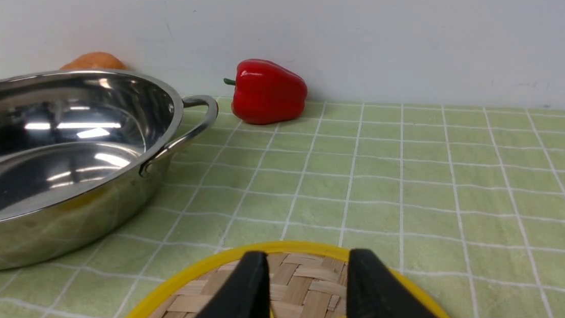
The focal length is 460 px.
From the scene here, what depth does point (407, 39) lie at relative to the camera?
0.528m

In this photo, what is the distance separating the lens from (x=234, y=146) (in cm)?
50.3

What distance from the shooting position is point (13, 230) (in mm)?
308

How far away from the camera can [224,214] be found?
0.401m

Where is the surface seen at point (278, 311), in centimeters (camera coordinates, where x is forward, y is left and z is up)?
(28.4, 0.3, -9.4)

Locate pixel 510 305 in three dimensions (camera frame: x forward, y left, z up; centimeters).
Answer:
(30.5, -15.2, -9.8)

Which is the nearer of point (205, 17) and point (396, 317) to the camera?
point (396, 317)

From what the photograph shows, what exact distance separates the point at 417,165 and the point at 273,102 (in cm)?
17.7

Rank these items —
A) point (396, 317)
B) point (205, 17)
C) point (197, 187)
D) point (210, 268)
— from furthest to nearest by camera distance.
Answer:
1. point (205, 17)
2. point (197, 187)
3. point (210, 268)
4. point (396, 317)

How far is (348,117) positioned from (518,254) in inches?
10.17

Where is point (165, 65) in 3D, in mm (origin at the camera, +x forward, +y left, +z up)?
(607, 152, 122)

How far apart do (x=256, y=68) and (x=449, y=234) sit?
0.273m

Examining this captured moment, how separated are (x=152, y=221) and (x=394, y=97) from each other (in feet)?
1.090

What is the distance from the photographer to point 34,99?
1.659 ft

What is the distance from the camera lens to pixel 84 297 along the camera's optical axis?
329mm

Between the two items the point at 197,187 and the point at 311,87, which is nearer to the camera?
the point at 197,187

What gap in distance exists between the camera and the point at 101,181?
32.8cm

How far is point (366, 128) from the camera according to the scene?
20.55 inches

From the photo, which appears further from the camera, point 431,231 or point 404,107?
point 404,107

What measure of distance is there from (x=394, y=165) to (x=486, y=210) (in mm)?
97

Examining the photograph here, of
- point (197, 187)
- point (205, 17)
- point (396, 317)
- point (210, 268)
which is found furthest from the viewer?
point (205, 17)

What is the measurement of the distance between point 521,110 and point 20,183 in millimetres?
551

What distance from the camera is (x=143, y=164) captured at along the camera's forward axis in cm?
35.2
